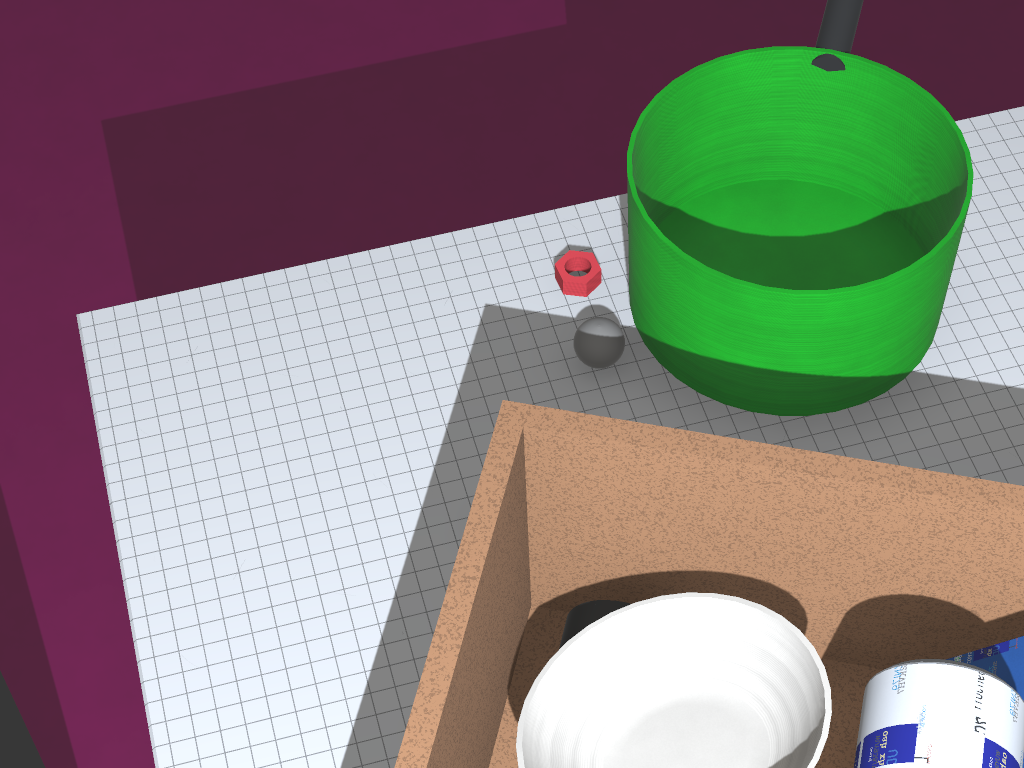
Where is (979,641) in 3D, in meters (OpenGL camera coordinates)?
(0.243, -0.134, -1.034)

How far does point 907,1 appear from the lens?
2773 millimetres

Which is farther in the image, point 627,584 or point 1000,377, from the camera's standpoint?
point 1000,377

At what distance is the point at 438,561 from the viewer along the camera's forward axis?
1132 mm

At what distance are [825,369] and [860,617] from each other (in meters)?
0.17

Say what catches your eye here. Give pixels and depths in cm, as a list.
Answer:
- pot (794, 215): 128.2 cm
- ball (599, 342): 119.1 cm

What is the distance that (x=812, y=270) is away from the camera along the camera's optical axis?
1.25 m

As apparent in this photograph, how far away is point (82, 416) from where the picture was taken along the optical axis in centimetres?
236.9

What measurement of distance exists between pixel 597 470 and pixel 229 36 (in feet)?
6.26

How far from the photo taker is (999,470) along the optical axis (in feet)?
3.80

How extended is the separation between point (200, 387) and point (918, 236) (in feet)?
1.51

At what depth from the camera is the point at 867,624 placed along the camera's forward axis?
104.6 centimetres

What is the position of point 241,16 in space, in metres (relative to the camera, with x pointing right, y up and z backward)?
(-0.380, 0.516, -2.797)

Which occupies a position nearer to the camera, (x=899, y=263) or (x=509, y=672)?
(x=509, y=672)

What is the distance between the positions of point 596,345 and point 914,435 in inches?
7.69

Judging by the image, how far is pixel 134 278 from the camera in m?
2.50

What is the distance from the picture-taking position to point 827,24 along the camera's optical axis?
1.23m

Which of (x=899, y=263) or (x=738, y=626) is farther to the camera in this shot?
(x=899, y=263)
